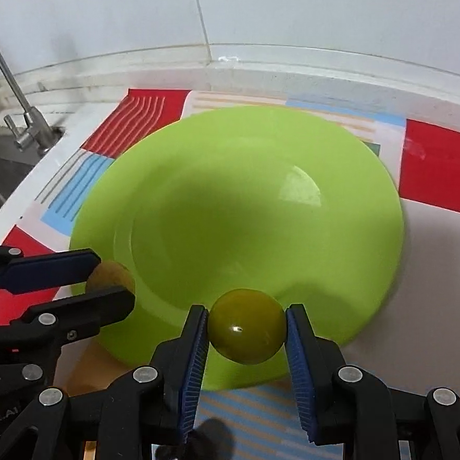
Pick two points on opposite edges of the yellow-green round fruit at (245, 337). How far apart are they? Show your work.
Physical size ~ 2.7 cm
Endpoints: (242, 364), (252, 289)
Size in pixels = sqrt((252 - 242)**2 + (364 - 289)**2) = 76 px
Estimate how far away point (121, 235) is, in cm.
20.7
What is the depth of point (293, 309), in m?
0.109
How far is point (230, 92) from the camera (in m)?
0.282
